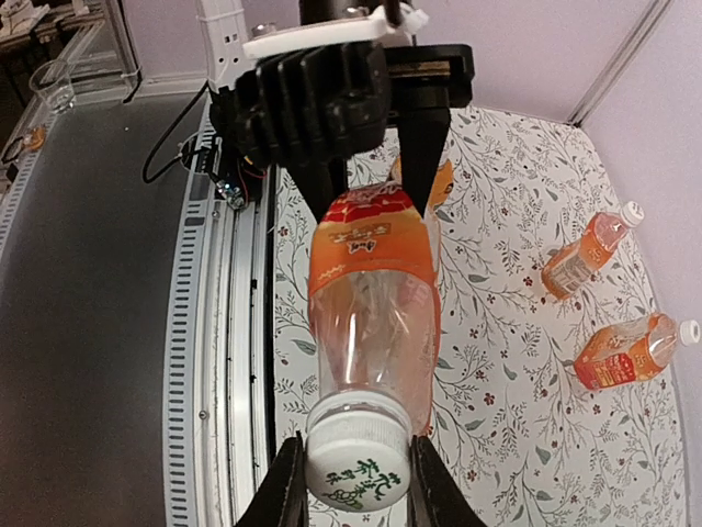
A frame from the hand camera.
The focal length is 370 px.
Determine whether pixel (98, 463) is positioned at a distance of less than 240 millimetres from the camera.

no

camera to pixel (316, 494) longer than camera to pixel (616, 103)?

no

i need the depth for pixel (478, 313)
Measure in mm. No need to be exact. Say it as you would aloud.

five hundred four millimetres

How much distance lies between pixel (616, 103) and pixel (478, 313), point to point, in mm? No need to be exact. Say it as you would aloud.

six hundred thirty-one millimetres

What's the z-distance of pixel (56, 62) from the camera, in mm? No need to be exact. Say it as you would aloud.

six hundred fifteen millimetres

